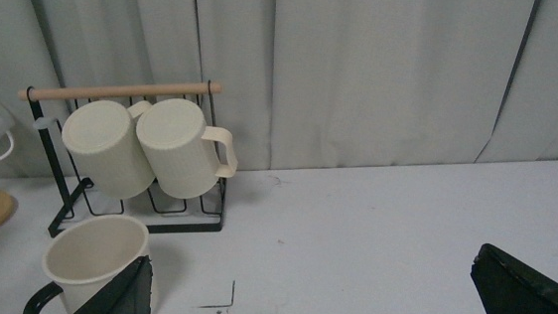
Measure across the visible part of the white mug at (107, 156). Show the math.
Physical size ≈ 11.2 cm
Edges: (105, 100), (110, 195)
Size in pixels = √((110 - 105)² + (195 - 100)²) = 95 px
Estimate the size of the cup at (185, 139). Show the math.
Physical size ≈ 11.3 cm
Edges: (167, 100), (208, 188)
Size in pixels = √((208 - 167)² + (188 - 100)²) = 97 px
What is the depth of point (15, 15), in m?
0.48
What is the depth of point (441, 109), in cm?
57.2
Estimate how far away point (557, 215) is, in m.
0.53
